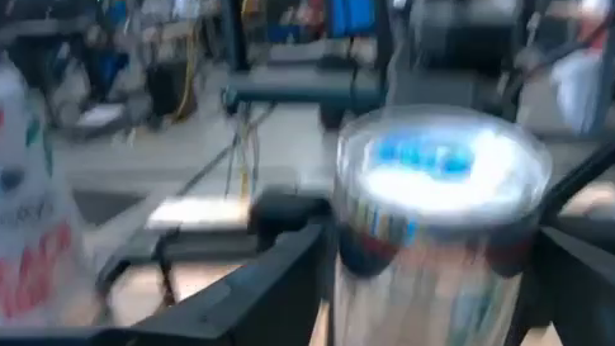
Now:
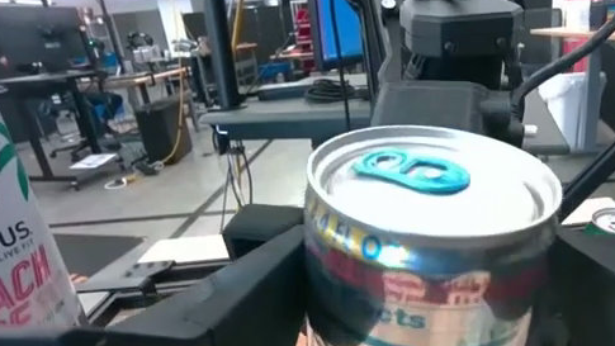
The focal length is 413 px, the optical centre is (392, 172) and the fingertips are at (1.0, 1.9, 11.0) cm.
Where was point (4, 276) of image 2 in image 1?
[32, 245]
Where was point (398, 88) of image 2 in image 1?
[407, 77]
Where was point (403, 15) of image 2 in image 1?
[414, 14]
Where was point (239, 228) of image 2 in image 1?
[263, 209]
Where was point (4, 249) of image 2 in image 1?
[31, 219]
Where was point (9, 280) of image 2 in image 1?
[36, 248]
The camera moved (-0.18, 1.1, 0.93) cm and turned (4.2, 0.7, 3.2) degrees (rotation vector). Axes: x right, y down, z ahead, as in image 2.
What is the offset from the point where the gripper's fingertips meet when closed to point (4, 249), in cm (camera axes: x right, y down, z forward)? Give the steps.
Same point in image 1: (31, 219)
Lens distortion: small
With the camera's turn undone = (31, 219) rotated by (-4.2, -0.7, -3.2) degrees = (21, 271)
Parallax in y = 271 - 249 = 22 px
Pixels from centre = 271 - 172 = 99 px
Depth = (focal length × move down - pixels from centre × move ahead) / parallax = (413 × 1.1 - 99 × 0.93) / 22 = (454.3 - 92.07) / 22 = 362.23 / 22 = 16.5 cm
Right of the camera ≈ -15.8 cm
Down from the camera ≈ 3.1 cm
Offset = (right, down, depth) - fingertips = (-15.8, 3.1, 16.5) - (1.0, 1.9, 11.0) = (-16.8, 1.2, 5.5) cm
Is that point where the fingertips would close? no
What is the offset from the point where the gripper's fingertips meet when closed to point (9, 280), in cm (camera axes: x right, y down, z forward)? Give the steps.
Same point in image 1: (36, 248)
Lens distortion: small
With the camera's turn undone = (36, 248) rotated by (-4.2, -0.7, -3.2) degrees = (26, 301)
Parallax in y = 301 - 280 = 21 px
Pixels from centre = 301 - 172 = 129 px
Depth = (focal length × move down - pixels from centre × move ahead) / parallax = (413 × 1.1 - 129 × 0.93) / 21 = (454.3 - 119.97) / 21 = 334.33 / 21 = 15.9 cm
Right of the camera ≈ -15.0 cm
Down from the camera ≈ 4.2 cm
Offset = (right, down, depth) - fingertips = (-15.0, 4.2, 15.9) - (1.0, 1.9, 11.0) = (-16.0, 2.3, 4.9) cm
Is that point where the fingertips would close? no
